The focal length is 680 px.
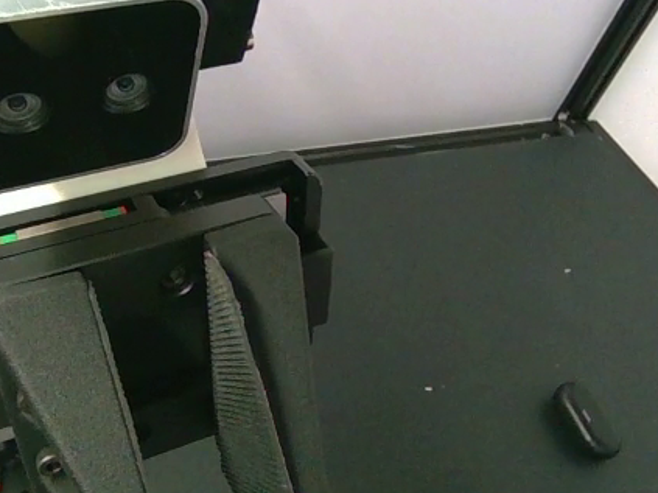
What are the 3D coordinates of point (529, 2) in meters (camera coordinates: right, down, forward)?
(0.226, -0.279, 0.783)

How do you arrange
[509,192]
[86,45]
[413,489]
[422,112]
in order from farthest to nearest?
[422,112], [509,192], [413,489], [86,45]

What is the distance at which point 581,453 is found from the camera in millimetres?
591

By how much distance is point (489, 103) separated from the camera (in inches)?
35.32

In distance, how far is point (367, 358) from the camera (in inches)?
23.84

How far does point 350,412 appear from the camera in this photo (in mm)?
568

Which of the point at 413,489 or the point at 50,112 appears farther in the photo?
the point at 413,489

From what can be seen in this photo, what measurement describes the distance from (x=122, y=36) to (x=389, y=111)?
29.71 inches

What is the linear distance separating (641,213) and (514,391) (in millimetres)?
320

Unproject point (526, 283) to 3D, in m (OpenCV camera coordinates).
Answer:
(0.195, 0.036, 0.703)

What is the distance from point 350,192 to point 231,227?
0.591 metres

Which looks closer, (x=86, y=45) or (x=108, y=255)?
(x=86, y=45)

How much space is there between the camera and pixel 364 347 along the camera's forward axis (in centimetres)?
61.1

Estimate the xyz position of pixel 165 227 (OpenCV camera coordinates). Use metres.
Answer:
(-0.036, -0.004, 0.144)

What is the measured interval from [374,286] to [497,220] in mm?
181

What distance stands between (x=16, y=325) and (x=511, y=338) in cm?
58.1

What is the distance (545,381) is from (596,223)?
0.237 metres

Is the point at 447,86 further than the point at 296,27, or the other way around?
the point at 447,86

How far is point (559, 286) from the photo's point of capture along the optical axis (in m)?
0.709

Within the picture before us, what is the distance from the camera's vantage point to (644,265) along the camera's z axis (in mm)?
755

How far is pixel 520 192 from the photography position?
2.603 feet

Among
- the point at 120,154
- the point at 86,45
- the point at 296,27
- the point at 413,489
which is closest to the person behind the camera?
the point at 86,45

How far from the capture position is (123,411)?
0.409 ft
